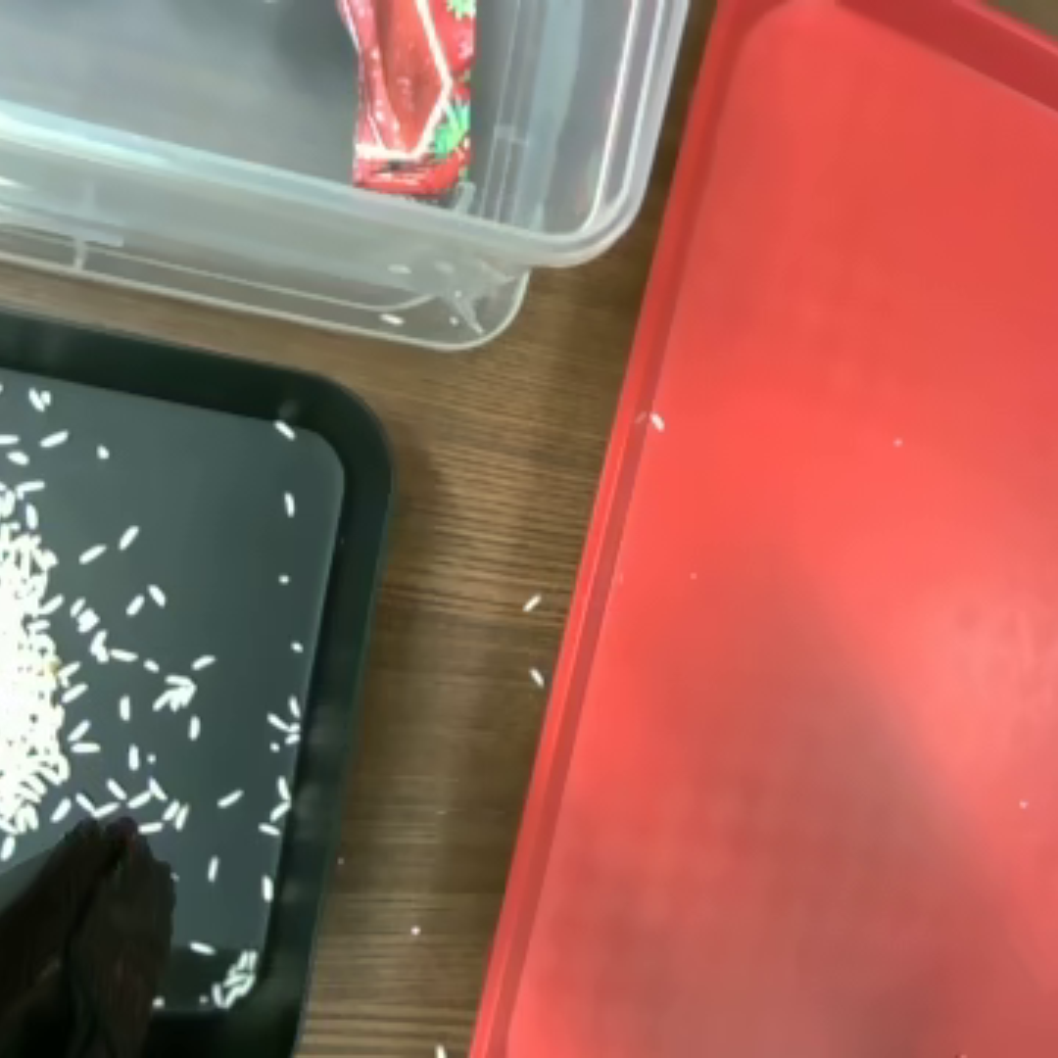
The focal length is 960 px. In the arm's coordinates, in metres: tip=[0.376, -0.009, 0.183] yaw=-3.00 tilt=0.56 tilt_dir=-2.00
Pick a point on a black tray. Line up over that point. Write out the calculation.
Black tray: pixel (345, 592)
Going straight down, the gripper lands at: (407, 649)
Offset right in the image ≈ -0.019 m
Offset up in the image ≈ 0.018 m
Image right, in the arm's axes = (cos(yaw), sin(yaw)) = (cos(-3.00), sin(-3.00)) = (-0.990, -0.141)
Image up, in the arm's axes = (-sin(yaw), cos(yaw)) = (0.141, -0.990)
Move = offset right × image right + offset up × image up = -0.019 × (-0.990, -0.141) + 0.018 × (0.141, -0.990) = (0.021, -0.015) m
New position = tip + move = (0.376, -0.009) + (0.021, -0.015) = (0.397, -0.024) m
Length of the move = √(0.021² + (-0.015)²) = 0.026 m
Lined up to begin with (within 0.02 m)? 0.026 ≥ 0.02, so no
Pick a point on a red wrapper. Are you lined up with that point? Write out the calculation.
Red wrapper: pixel (409, 92)
Going straight down, the gripper lands at: (407, 649)
Offset right in the image ≈ -0.004 m
Offset up in the image ≈ 0.153 m
Image right, in the arm's axes = (cos(yaw), sin(yaw)) = (cos(-3.00), sin(-3.00)) = (-0.990, -0.141)
Image up, in the arm's axes = (-sin(yaw), cos(yaw)) = (0.141, -0.990)
Move = offset right × image right + offset up × image up = -0.004 × (-0.990, -0.141) + 0.153 × (0.141, -0.990) = (0.026, -0.151) m
New position = tip + move = (0.376, -0.009) + (0.026, -0.151) = (0.402, -0.160) m
Length of the move = √(0.026² + (-0.151)²) = 0.153 m
Lined up (within 0.02 m)? 0.153 ≥ 0.02, so no
